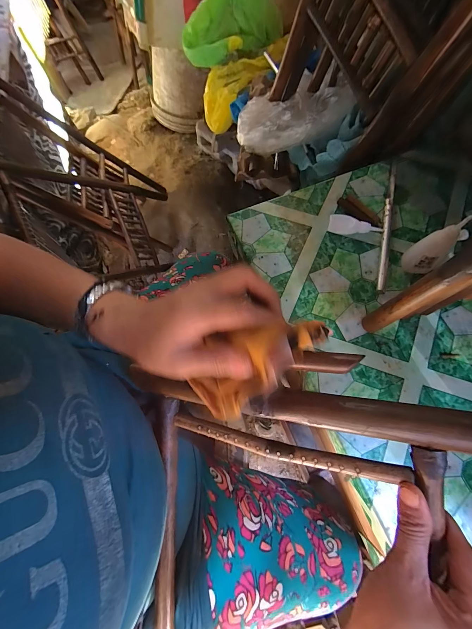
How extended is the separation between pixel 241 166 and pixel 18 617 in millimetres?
717

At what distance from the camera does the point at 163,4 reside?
79.9cm

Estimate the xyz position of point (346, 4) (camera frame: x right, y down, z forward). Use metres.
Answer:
(0.168, -0.471, 0.415)

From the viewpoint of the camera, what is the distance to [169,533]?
12.37 inches

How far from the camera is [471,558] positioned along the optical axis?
0.603 feet

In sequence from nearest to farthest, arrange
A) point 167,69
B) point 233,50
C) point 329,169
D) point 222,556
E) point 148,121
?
point 222,556
point 329,169
point 233,50
point 167,69
point 148,121

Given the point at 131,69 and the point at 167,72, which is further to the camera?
the point at 131,69

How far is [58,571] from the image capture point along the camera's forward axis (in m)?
0.154

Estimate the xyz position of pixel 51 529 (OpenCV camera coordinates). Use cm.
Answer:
(-10.8, 12.6, 16.0)

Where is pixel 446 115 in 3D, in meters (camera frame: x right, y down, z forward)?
(0.397, -0.375, 0.514)

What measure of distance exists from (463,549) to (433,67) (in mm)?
516

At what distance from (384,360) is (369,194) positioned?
0.877 feet

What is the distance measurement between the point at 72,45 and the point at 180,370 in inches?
78.41

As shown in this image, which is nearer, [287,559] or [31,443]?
[31,443]

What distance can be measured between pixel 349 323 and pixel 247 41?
0.808 meters

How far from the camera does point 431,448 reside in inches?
7.94

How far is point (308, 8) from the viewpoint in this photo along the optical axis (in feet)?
1.547

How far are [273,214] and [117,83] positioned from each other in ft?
5.594

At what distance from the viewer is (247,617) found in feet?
1.114

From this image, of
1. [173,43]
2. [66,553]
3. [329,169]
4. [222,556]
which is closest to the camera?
[66,553]

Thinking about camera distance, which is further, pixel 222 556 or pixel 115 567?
pixel 222 556

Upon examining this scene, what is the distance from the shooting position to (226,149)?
1.049 meters

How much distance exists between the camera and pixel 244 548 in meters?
0.355
